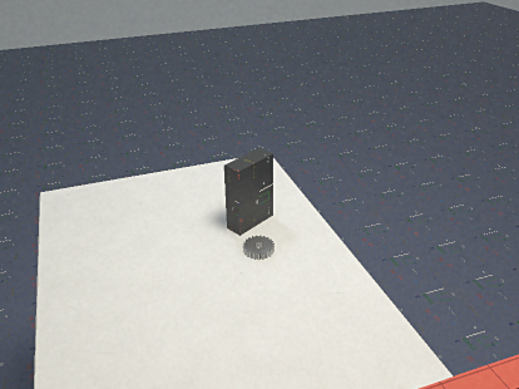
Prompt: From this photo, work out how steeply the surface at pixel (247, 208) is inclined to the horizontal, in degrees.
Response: 90

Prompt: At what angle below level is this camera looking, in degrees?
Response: 32

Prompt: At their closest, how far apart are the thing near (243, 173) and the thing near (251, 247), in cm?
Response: 2.5

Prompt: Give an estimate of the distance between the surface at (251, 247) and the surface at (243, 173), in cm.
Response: 13.0

